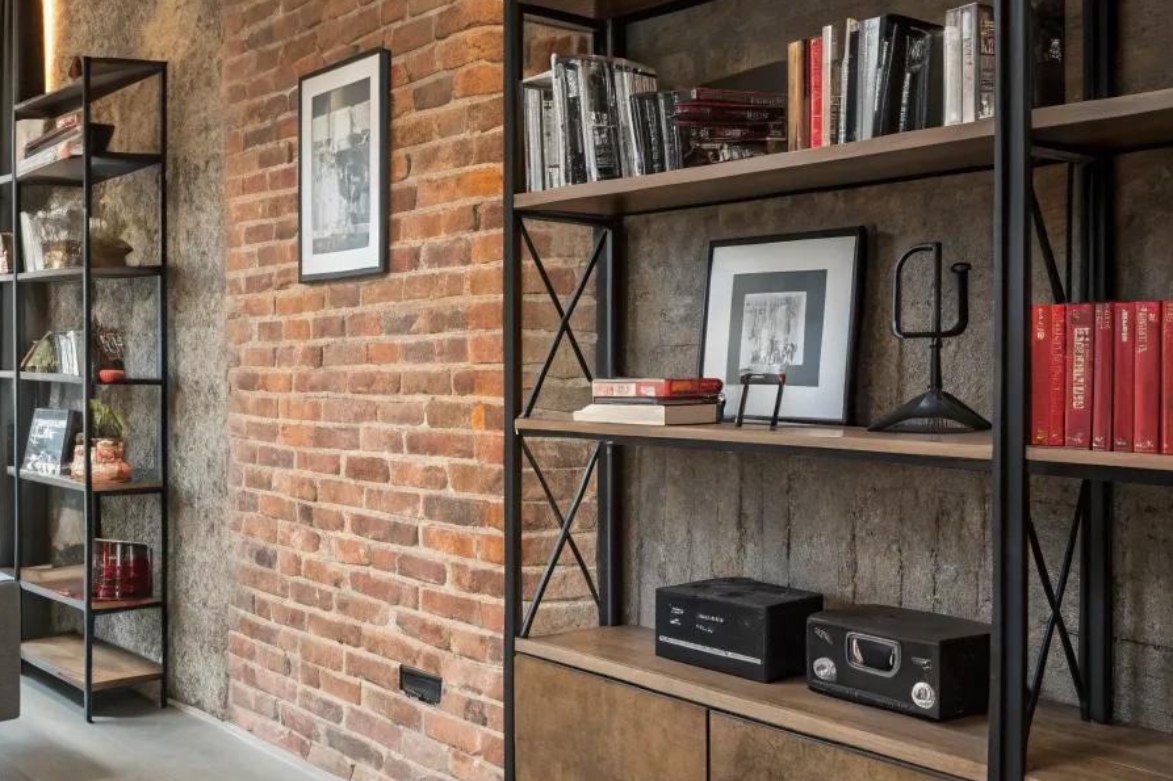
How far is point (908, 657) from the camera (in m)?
2.059
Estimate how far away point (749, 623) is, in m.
2.332
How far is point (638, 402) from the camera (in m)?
2.447
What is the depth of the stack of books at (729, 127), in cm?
241.2
